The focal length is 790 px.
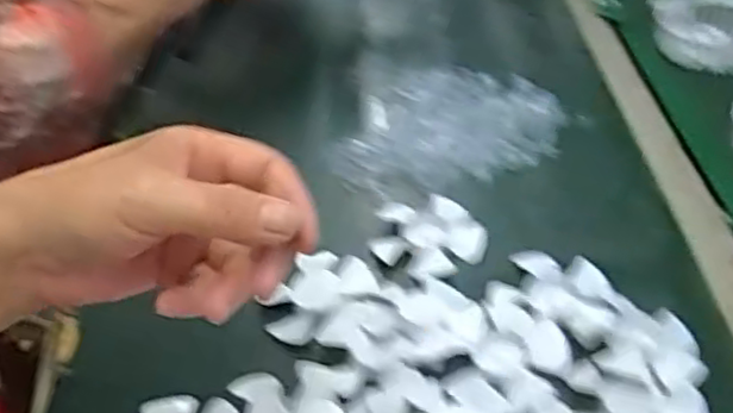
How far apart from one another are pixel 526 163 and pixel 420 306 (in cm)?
16.6

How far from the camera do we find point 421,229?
532 millimetres

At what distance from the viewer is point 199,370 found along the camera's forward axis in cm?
46.1

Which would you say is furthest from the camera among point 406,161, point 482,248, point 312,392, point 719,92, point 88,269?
point 719,92

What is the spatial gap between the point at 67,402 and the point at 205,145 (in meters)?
0.21

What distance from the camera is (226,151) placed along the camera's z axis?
13.32 inches

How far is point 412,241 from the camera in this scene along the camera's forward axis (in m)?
0.53

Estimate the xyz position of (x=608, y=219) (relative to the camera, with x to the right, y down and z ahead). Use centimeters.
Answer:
(16.3, 0.9, 52.7)

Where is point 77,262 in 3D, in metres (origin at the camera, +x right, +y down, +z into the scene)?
(-0.113, 0.022, 0.317)

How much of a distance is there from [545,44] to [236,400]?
426mm

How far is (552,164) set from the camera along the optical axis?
1.906ft

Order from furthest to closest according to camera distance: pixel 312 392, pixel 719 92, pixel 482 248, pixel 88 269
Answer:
pixel 719 92 > pixel 482 248 > pixel 312 392 > pixel 88 269

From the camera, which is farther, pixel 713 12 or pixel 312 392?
pixel 713 12

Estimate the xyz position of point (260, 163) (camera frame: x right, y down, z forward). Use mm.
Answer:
(-45, -18, 338)

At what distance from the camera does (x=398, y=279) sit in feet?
1.65

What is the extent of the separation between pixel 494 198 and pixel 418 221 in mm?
60

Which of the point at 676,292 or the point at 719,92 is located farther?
the point at 719,92

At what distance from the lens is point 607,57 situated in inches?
27.68

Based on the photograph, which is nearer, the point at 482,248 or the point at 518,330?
the point at 518,330

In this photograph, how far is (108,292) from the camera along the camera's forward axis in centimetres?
34.8

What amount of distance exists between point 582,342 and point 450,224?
0.12m

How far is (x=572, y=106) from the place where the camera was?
0.63 meters

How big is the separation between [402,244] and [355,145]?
0.11 m
